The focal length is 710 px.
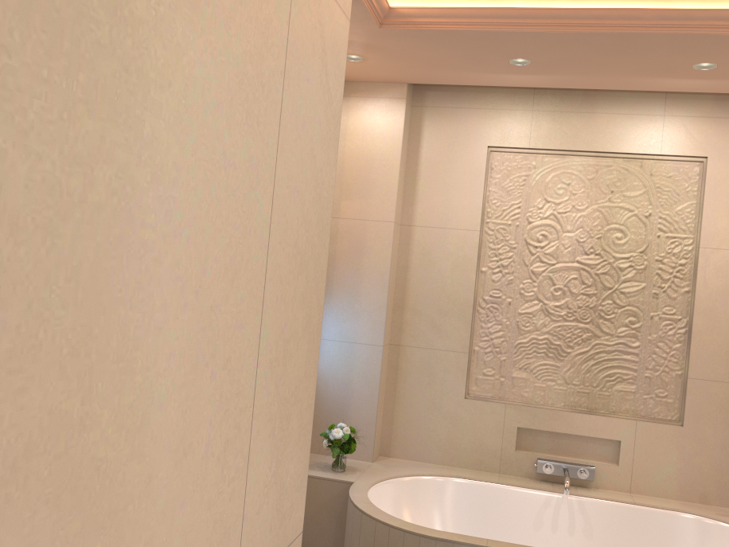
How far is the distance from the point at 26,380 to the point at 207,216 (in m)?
0.21

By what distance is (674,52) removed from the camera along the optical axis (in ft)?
9.25

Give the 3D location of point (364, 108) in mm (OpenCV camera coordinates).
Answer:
(-2, -860, 3684)

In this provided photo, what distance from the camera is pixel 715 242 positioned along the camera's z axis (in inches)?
134

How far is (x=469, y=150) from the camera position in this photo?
3.70m

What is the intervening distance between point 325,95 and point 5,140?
506 mm

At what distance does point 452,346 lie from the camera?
12.1 ft

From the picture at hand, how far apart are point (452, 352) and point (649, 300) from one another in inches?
40.0

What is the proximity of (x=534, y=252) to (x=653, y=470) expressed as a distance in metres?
1.23

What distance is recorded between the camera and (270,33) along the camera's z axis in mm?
637

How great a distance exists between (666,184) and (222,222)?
3.36m

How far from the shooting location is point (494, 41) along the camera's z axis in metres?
2.90

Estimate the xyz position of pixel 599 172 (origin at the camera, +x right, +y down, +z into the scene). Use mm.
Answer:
(1196, -514, 3569)

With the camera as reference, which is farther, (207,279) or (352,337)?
(352,337)

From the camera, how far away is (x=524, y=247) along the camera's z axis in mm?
3648

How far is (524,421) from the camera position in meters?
3.60

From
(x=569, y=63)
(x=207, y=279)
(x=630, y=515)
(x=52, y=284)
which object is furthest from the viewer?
(x=630, y=515)

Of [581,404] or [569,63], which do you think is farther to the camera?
[581,404]

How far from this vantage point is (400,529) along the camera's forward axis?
271 cm

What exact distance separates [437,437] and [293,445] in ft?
9.86

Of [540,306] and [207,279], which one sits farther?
[540,306]

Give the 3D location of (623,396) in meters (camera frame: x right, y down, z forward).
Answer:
(1.30, 0.62, 3.51)

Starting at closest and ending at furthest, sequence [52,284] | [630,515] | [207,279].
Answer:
1. [52,284]
2. [207,279]
3. [630,515]
